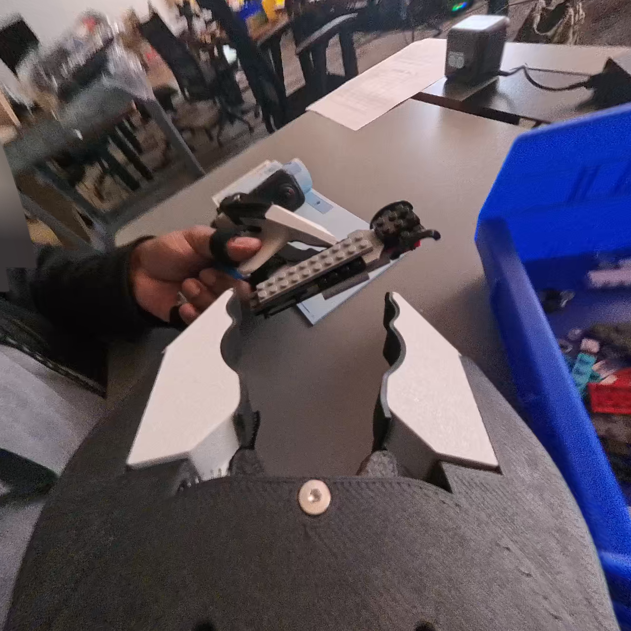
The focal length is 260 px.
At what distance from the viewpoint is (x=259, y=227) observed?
0.715 feet

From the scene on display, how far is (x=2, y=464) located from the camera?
17.9 centimetres

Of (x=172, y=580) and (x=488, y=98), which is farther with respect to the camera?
(x=488, y=98)

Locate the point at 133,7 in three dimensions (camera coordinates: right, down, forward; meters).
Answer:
(-3.021, -5.103, 4.389)

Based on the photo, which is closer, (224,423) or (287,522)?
(287,522)

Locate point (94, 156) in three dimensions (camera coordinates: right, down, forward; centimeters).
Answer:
(-190.1, -136.6, 228.0)

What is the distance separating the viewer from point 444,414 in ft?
0.234

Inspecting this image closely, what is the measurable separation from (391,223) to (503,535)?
15.2 cm

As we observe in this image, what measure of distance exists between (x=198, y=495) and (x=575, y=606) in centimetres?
6.5

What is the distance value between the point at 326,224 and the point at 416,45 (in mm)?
532

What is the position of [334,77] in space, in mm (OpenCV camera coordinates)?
(99, -1228, 1366)

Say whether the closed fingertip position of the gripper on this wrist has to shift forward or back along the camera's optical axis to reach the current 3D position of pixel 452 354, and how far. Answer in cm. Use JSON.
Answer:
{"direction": "back", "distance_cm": 6.1}

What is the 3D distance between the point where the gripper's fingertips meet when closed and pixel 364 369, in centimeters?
10.0

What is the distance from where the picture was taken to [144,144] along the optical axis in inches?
160.43

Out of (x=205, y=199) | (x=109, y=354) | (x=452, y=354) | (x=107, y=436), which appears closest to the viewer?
(x=107, y=436)

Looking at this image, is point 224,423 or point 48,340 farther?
point 48,340

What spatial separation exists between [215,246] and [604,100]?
0.450 meters

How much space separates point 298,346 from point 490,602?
21.9 cm

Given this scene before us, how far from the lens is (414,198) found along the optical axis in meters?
0.309

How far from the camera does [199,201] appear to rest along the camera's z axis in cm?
49.4

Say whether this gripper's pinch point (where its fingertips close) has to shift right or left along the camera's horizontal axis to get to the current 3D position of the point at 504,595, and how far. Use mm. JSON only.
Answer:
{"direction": "right", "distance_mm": 30}

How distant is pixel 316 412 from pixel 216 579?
0.178 meters

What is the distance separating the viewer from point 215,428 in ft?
0.216

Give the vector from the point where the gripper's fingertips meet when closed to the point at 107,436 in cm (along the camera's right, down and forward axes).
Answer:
(-4.8, 4.4, -8.9)

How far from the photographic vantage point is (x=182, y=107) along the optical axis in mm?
4226

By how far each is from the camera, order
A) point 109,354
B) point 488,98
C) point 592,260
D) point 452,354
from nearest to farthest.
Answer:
1. point 452,354
2. point 592,260
3. point 109,354
4. point 488,98

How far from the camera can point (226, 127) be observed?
3.165 metres
